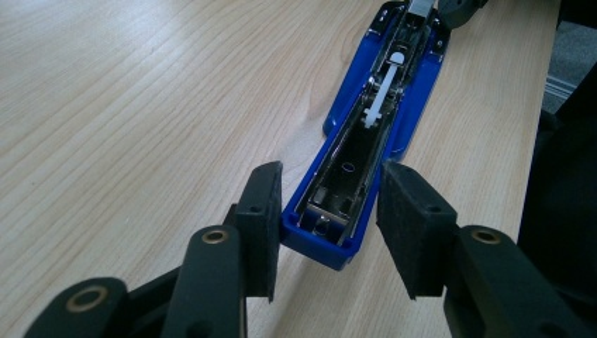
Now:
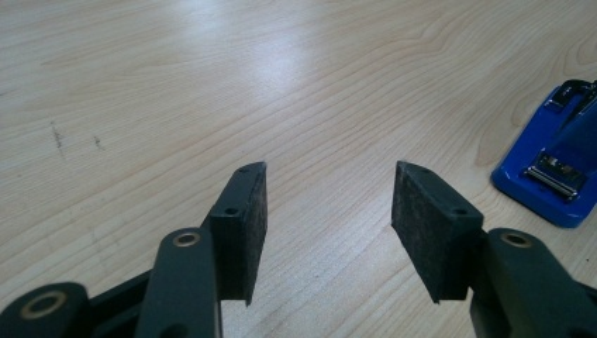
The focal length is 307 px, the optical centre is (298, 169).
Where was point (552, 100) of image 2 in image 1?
[371, 29]
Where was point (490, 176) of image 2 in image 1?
[322, 129]
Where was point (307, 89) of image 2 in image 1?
[110, 75]
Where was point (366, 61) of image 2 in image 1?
[180, 21]
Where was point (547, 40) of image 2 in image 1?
out of view
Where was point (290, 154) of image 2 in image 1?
[98, 167]
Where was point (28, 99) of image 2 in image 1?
out of view
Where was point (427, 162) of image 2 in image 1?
[258, 131]
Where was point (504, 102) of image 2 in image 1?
[333, 38]
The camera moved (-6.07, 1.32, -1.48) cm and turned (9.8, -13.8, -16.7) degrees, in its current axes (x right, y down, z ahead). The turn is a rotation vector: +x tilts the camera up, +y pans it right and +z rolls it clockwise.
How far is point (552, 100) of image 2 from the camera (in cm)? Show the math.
Same point in image 1: (371, 29)
Lens distortion: small
Without the rotation = (371, 29) rotated by (-9.8, 13.8, 16.7) degrees = (481, 115)
Disparity in x = 481 - 552 = -71 px
Pixels from centre = 481 - 298 = 183 px
Depth = (focal length * move right - pixels from centre * move ahead) / disparity = (307 * (-6.07) - 183 * (-1.48)) / (-71) = (-1863.49 - (-270.84)) / (-71) = -1592.65 / (-71) = 22.4 cm
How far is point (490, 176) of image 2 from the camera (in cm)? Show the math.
Same point in image 1: (322, 129)
Lens distortion: small
Without the rotation = (322, 129) rotated by (-9.8, 13.8, 16.7) degrees = (402, 201)
Disparity in x = 402 - 490 = -88 px
Pixels from centre = 402 - 298 = 104 px
Depth = (focal length * move right - pixels from centre * move ahead) / disparity = (307 * (-6.07) - 104 * (-1.48)) / (-88) = (-1863.49 - (-153.92)) / (-88) = -1709.57 / (-88) = 19.4 cm
